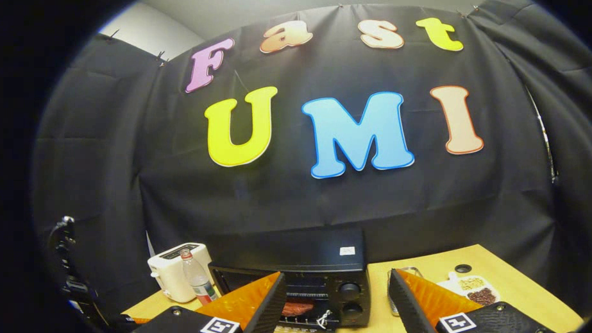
For the surface at column 389, row 308 and the surface at column 233, row 83, which is farther from the camera?
the surface at column 233, row 83
Say the depth of the surface at column 278, row 83. Measure in millimetres.
721 millimeters
Who's farther from the camera here, the surface at column 219, row 152 or the surface at column 296, row 322?
the surface at column 219, row 152
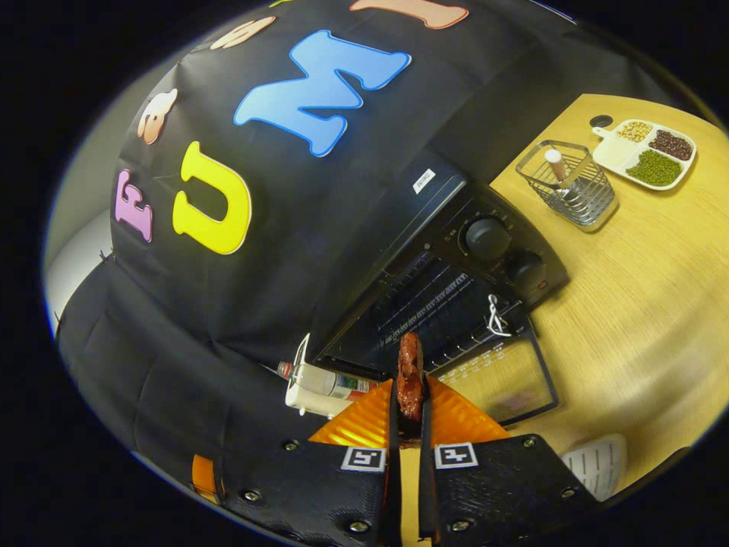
For the surface at column 295, row 200 and the surface at column 312, row 304, which is farther from the camera?
the surface at column 312, row 304
Say the depth of the surface at column 358, row 181. Measure in millimetres.
496 millimeters
Who's farther from the camera here, the surface at column 525, row 207 or the surface at column 563, row 317?
the surface at column 525, row 207
